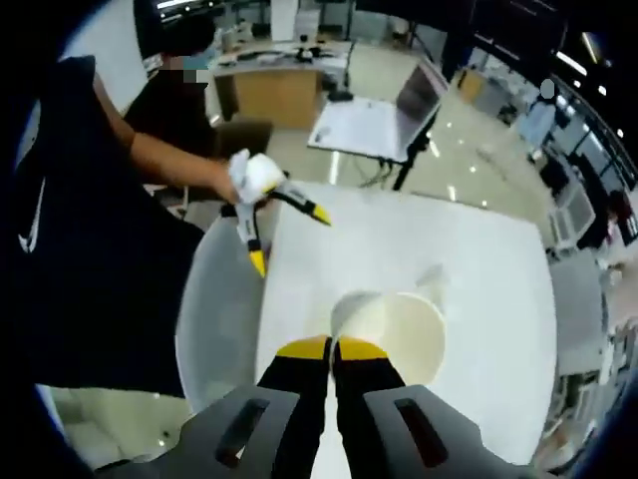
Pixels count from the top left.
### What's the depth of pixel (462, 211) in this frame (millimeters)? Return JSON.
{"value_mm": 650}

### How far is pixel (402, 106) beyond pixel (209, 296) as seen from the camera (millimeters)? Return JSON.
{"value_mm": 160}

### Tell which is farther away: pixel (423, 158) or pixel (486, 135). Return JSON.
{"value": "pixel (486, 135)"}

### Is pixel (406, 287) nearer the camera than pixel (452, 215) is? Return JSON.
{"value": true}

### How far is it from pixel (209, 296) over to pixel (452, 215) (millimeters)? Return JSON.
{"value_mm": 746}

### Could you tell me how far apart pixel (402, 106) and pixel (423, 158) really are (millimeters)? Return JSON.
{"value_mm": 1728}

